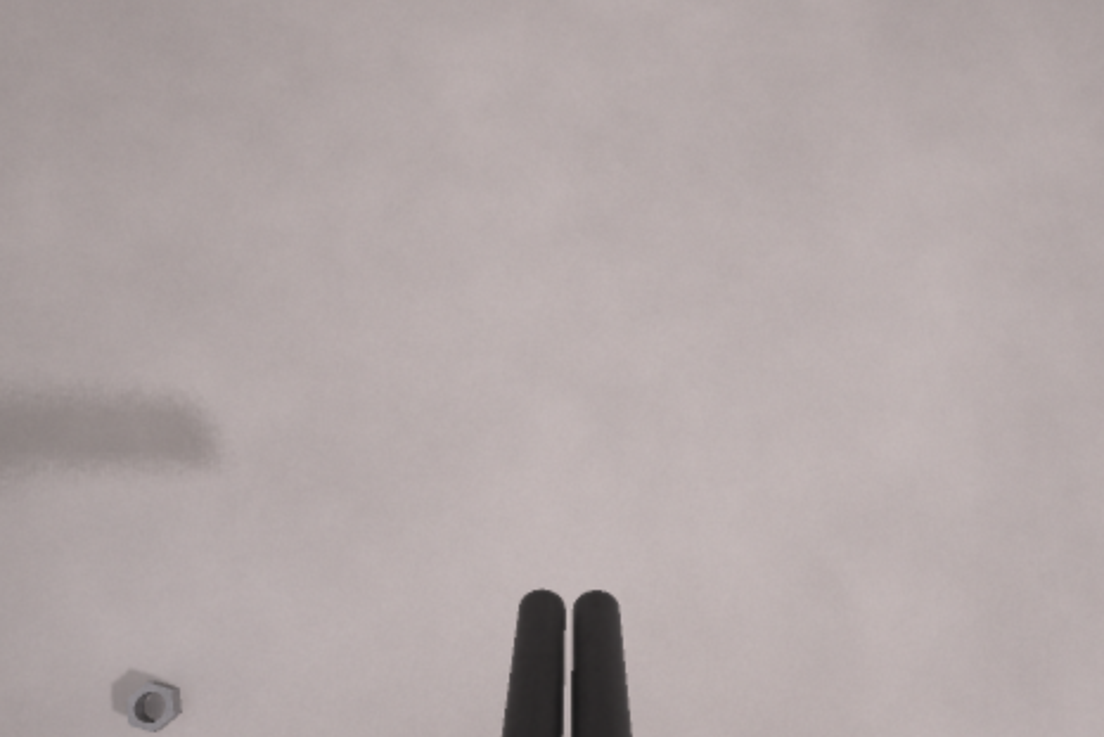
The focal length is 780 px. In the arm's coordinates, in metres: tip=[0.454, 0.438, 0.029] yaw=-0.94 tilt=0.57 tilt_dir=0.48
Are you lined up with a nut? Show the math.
Nut: at (143, 716)
Going straight down, the gripper lands at: (538, 627)
Offset right in the picture ≈ -0.088 m
Offset up in the picture ≈ -0.021 m
Picture right, in the arm's axes = (cos(yaw), sin(yaw)) = (cos(-0.94), sin(-0.94)) = (0.590, -0.808)
Picture up, in the arm's axes = (-sin(yaw), cos(yaw)) = (0.808, 0.590)
Move = offset right × picture right + offset up × picture up = -0.088 × (0.590, -0.808) + (-0.021) × (0.808, 0.590) = (-0.069, 0.059) m
Goal = tip + move = (0.454, 0.438) + (-0.069, 0.059) = (0.385, 0.497) m
Distance to move = √((-0.069)² + 0.059²) = 0.091 m
Lined up (within 0.02 m)? 0.091 ≥ 0.02, so no
